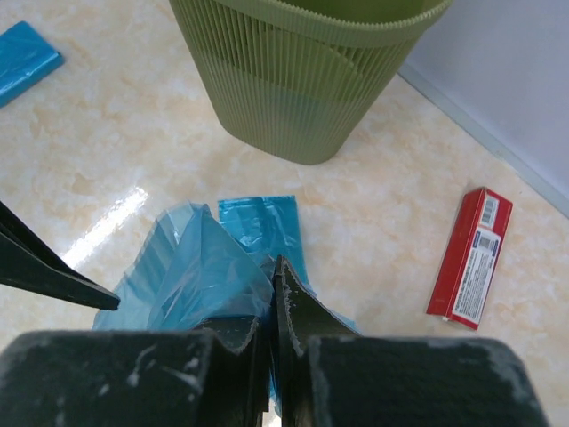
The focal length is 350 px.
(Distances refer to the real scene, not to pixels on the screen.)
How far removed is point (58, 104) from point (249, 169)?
0.983 ft

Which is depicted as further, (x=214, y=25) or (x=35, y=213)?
(x=35, y=213)

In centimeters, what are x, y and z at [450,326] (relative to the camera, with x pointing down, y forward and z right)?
(15.0, 47.0, 22.6)

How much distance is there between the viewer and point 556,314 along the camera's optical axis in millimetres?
482

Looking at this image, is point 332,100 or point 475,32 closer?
point 332,100

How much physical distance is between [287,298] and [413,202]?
45.2 centimetres

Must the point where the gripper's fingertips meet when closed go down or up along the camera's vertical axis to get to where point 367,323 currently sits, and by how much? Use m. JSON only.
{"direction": "down", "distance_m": 0.123}

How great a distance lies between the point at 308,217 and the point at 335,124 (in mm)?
158

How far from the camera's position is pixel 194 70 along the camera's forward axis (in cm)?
53.2

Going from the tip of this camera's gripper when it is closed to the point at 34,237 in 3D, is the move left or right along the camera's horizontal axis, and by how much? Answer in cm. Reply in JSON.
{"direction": "left", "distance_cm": 11.5}

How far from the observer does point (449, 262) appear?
46.9cm

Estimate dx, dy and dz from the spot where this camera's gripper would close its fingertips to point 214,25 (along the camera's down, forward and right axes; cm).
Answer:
(-16.6, 11.5, -4.9)

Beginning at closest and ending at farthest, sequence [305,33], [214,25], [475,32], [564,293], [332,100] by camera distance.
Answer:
1. [305,33]
2. [214,25]
3. [332,100]
4. [475,32]
5. [564,293]

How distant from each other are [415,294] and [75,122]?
545 mm

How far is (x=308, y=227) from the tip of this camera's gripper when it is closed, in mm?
342

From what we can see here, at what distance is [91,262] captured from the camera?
1.516 feet

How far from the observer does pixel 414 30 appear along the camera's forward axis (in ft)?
0.737

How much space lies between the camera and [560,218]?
514mm

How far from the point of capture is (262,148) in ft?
1.632

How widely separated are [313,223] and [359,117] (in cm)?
16.6

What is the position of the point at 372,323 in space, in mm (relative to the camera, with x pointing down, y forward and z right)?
(143, 465, 117)

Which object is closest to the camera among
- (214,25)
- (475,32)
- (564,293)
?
(214,25)

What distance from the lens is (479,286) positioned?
0.433m

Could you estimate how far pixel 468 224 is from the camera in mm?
469

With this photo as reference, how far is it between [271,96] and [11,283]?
0.867 ft

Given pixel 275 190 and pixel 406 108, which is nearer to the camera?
pixel 275 190

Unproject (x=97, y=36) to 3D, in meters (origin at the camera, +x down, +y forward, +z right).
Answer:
(-0.279, 0.535, -0.291)
